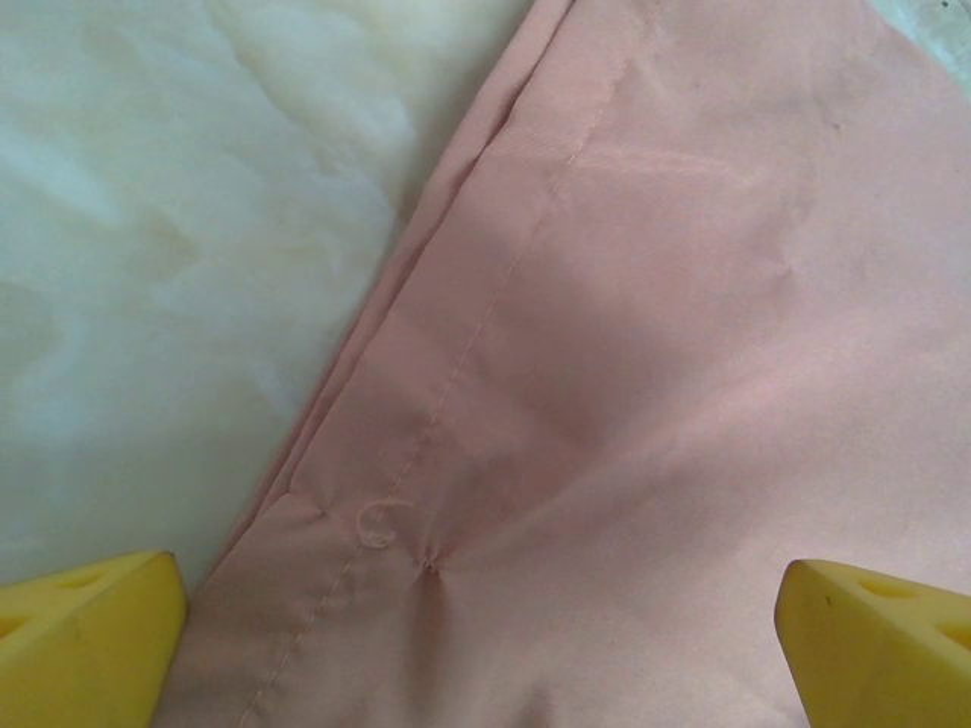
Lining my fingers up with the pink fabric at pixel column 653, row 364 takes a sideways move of 4.5 centimeters right.
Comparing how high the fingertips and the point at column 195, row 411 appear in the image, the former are lower.
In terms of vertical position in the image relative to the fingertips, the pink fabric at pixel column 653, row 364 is further up.
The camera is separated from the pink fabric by 15.6 centimeters.
